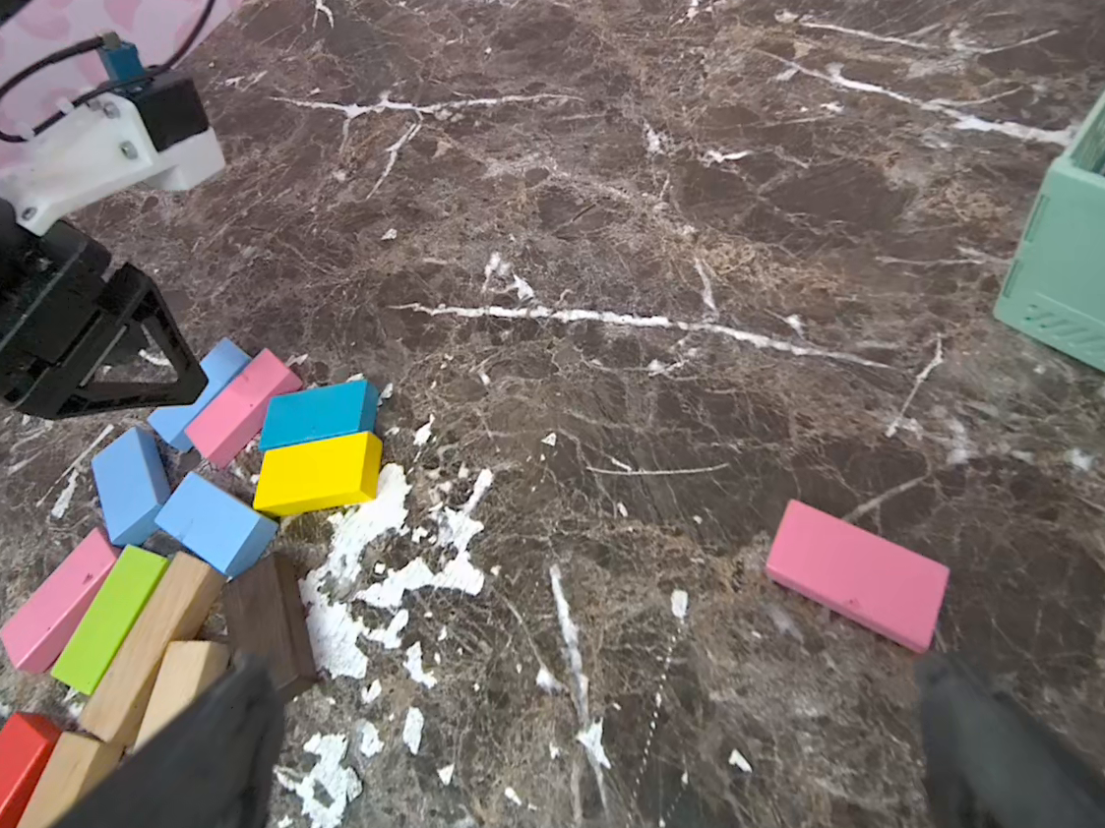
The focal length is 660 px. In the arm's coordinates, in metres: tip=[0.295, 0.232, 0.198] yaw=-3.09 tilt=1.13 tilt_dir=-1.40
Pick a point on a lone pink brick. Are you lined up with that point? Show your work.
Lone pink brick: at (859, 572)
Going straight down, the gripper lands at: (726, 796)
Gap right in the image ≈ 0.058 m
Gap up in the image ≈ 0.064 m
Image right, in the arm's axes = (cos(yaw), sin(yaw)) = (cos(-3.09), sin(-3.09)) = (-0.999, -0.052)
Image up, in the arm's axes = (-sin(yaw), cos(yaw)) = (0.052, -0.999)
Move = gap right · image right + gap up · image up = 0.058 · (-0.999, -0.052) + 0.064 · (0.052, -0.999) = (-0.055, -0.067) m
New position = tip + move = (0.295, 0.232) + (-0.055, -0.067) = (0.240, 0.165) m
Distance to move = √((-0.055)² + (-0.067)²) = 0.087 m
Lined up (within 0.02 m)? 0.087 ≥ 0.02, so no
